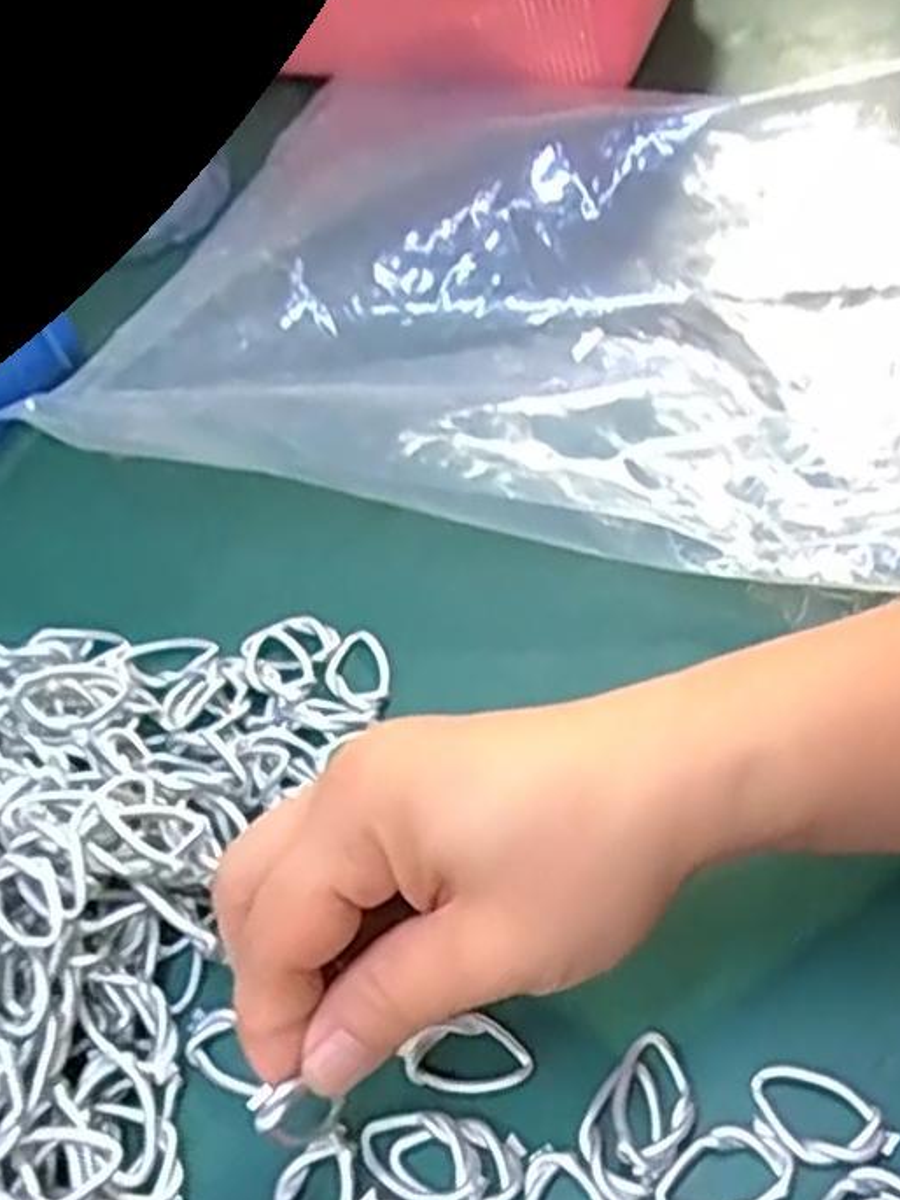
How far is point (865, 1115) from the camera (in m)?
0.26
